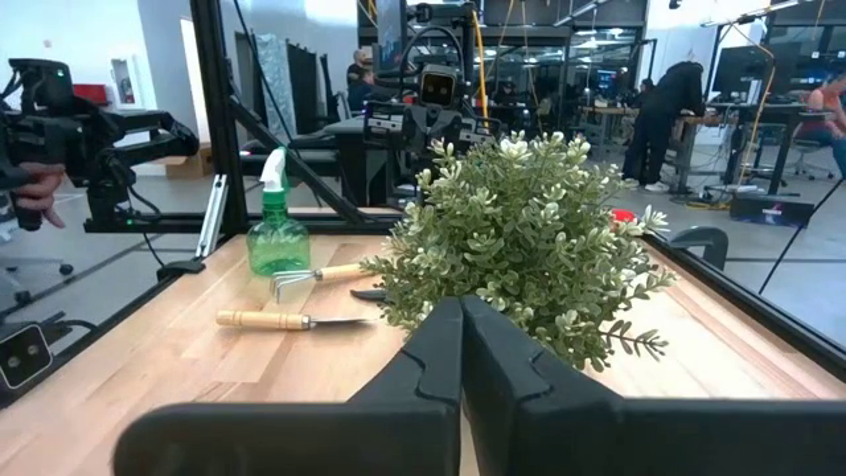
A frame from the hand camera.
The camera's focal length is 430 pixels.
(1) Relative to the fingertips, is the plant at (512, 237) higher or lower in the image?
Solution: The plant at (512, 237) is higher in the image.
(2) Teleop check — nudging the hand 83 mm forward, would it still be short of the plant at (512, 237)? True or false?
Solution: true
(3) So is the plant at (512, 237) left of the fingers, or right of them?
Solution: Right for the plant at (512, 237).
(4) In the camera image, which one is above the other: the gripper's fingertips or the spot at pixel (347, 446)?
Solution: The gripper's fingertips appear above the spot at pixel (347, 446) in the camera image.
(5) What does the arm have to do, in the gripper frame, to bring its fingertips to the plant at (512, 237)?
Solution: It's 42 mm to the right, 28 mm down and 133 mm forward in the gripper's frame.
